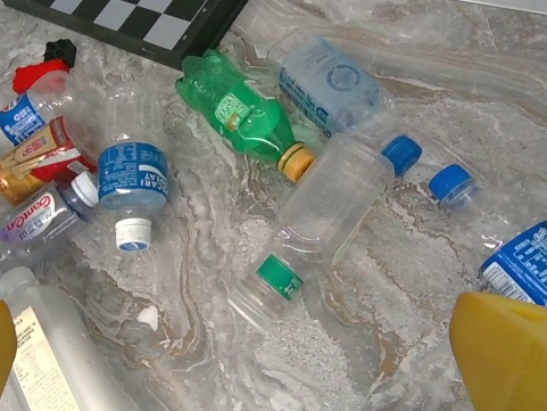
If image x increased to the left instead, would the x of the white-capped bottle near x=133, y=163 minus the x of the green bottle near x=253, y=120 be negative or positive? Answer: positive
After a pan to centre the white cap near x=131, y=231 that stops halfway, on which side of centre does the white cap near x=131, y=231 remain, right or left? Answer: left
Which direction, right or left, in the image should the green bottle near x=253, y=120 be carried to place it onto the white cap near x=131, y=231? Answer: left
